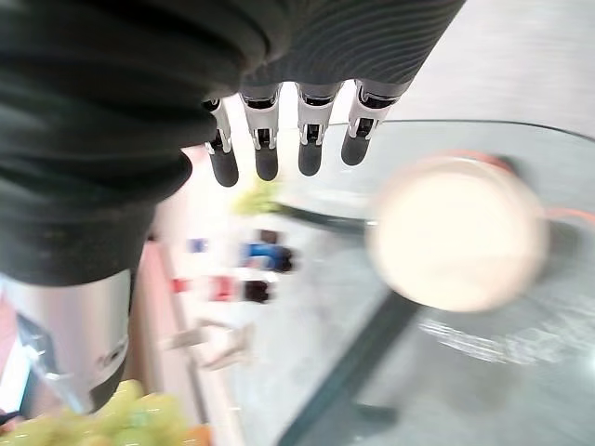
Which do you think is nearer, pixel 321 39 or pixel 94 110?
pixel 94 110

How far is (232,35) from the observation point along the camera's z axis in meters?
0.05

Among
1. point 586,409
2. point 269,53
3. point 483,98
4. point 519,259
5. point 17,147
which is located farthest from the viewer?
point 483,98

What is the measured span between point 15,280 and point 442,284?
0.42 meters

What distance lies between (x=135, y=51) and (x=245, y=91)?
3.26 inches

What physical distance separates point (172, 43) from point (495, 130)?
1.712ft

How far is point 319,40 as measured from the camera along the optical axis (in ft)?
0.23

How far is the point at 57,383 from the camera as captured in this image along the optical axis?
67 mm

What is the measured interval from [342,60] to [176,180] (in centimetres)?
5.4

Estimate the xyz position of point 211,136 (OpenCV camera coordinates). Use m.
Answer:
(-0.017, -0.023, 0.067)

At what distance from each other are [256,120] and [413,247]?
0.34m

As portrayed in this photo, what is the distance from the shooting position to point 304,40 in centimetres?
6.9

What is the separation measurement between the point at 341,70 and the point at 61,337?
9.3 cm

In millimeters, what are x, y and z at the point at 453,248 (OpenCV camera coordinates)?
(217, 13, 382)

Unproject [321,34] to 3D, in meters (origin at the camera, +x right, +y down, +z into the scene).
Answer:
(0.008, -0.046, 0.067)

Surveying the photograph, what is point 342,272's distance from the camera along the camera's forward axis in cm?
67.4

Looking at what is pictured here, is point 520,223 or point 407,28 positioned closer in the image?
point 407,28

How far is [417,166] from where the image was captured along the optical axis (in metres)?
0.42

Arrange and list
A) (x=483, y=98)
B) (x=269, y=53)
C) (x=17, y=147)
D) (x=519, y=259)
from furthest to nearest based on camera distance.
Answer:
1. (x=483, y=98)
2. (x=519, y=259)
3. (x=269, y=53)
4. (x=17, y=147)

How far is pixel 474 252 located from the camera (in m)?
0.36

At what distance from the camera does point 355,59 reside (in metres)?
0.08

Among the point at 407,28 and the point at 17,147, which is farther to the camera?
the point at 407,28

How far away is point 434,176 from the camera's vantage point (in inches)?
16.20
